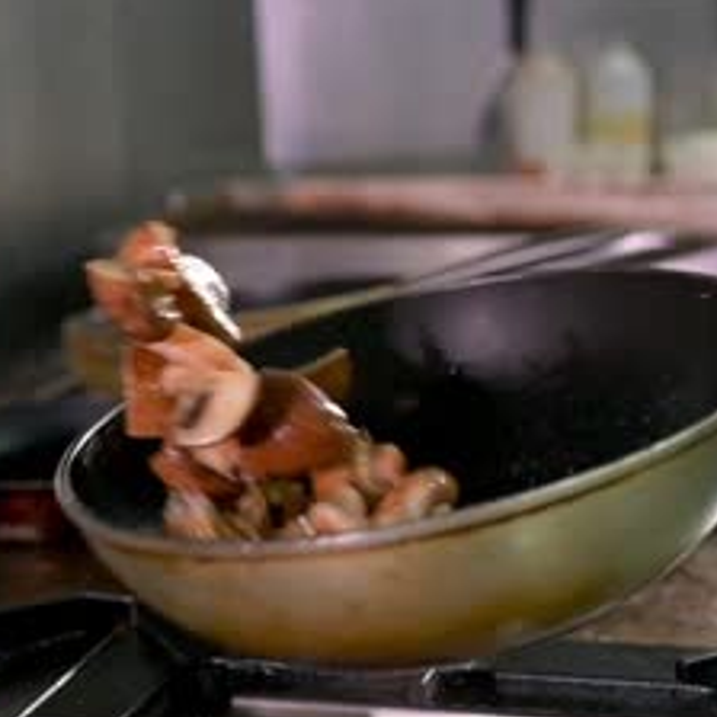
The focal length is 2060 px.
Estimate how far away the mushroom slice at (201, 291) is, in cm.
75.0
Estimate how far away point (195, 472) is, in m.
0.711
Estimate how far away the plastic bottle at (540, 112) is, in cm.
211.1
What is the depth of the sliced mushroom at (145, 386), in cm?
71.2
